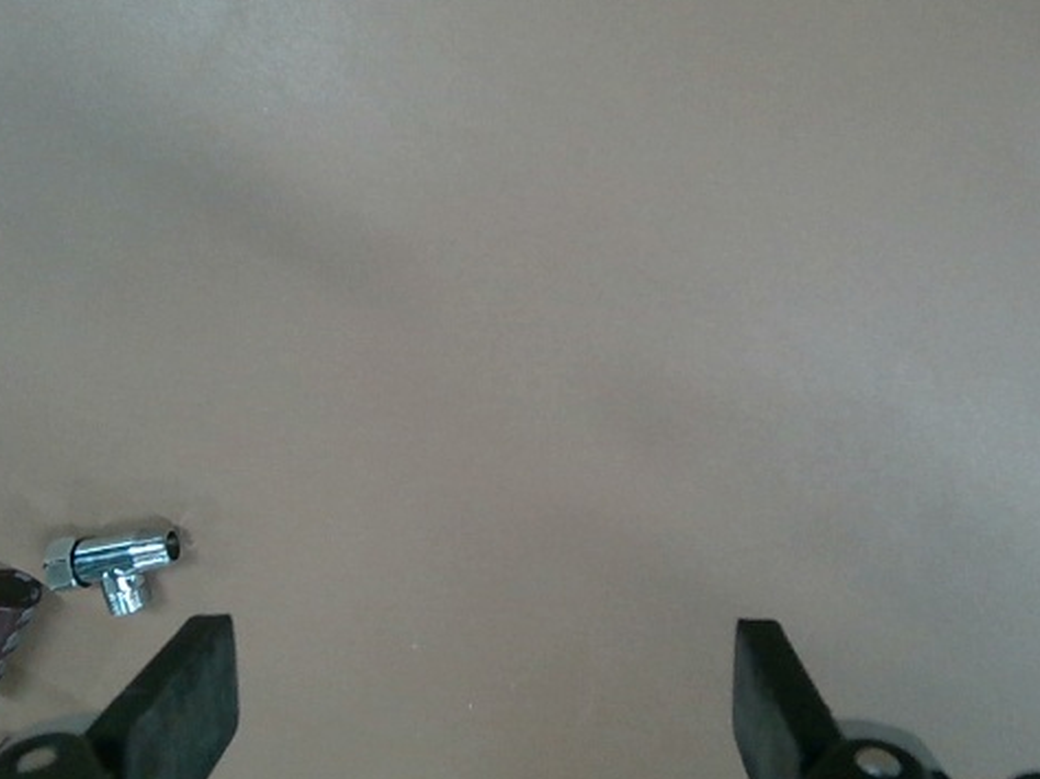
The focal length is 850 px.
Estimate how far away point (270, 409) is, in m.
0.406
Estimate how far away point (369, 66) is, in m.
0.382
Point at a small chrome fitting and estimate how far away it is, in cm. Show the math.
Position in the image: (119, 560)
Edges: (110, 537), (117, 615)
Span in pixels = sqrt((117 - 110)**2 + (615 - 537)**2) = 78 px
Real span ~ 3.9 cm
Distance = focal length * real span / span in pixels = 850 * 3.9 / 78 = 42.5 cm
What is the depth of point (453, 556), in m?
0.415
